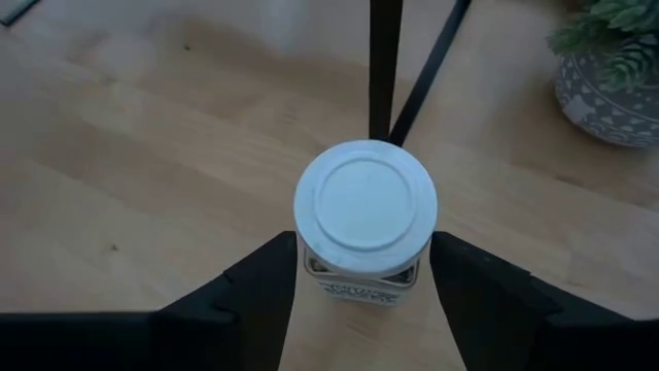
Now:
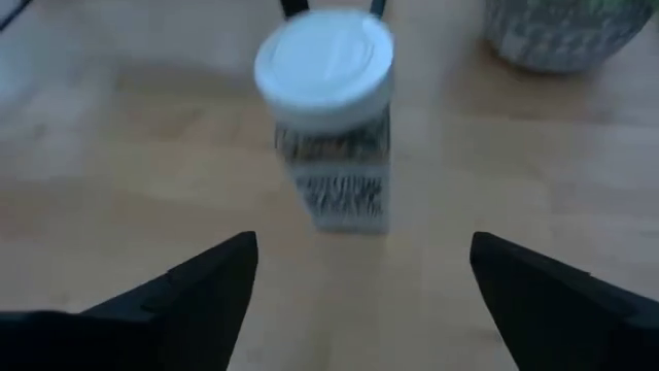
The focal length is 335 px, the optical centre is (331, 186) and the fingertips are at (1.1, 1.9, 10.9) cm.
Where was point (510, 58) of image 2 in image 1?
[572, 118]
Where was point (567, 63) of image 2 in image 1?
[628, 141]
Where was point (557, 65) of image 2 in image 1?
[617, 140]
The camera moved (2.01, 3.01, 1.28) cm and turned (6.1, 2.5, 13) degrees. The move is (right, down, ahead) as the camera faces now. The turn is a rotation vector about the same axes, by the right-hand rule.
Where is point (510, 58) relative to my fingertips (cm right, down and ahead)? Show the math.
In image 1: (572, 118)
Lens distortion: small
Corrected for the turn = (572, 118) rotated by (-6.1, -2.5, -13) degrees = (529, 108)
Shift in y = 108 − 58 = 50 px
Pixels from centre = 108 − 186 = -78 px
Depth = (focal length × move down − pixels from centre × move ahead) / shift = (335 × 3.01 − (-78) × 1.28) / 50 = (1008.35 − (-99.84)) / 50 = 1108.19 / 50 = 22.2 cm
Right of the camera ≈ 12.0 cm
Down from the camera ≈ -8.6 cm
Offset = (right, down, depth) − fingertips = (12.0, -8.6, 22.2) − (1.1, 1.9, 10.9) = (10.9, -10.5, 11.3) cm
If I closed now, would that point be between the fingertips? no
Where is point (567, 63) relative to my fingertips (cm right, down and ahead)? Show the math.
In image 1: (628, 141)
Lens distortion: small
Corrected for the turn = (628, 141) rotated by (-6.1, -2.5, -13) degrees = (585, 117)
Shift in y = 117 − 63 = 54 px
Pixels from centre = 117 − 186 = -69 px
Depth = (focal length × move down − pixels from centre × move ahead) / shift = (335 × 3.01 − (-69) × 1.28) / 54 = (1008.35 − (-88.32)) / 54 = 1096.67 / 54 = 20.3 cm
Right of the camera ≈ 14.5 cm
Down from the camera ≈ -7.6 cm
Offset = (right, down, depth) − fingertips = (14.5, -7.6, 20.3) − (1.1, 1.9, 10.9) = (13.4, -9.5, 9.4) cm
If I closed now, would that point be between the fingertips? no
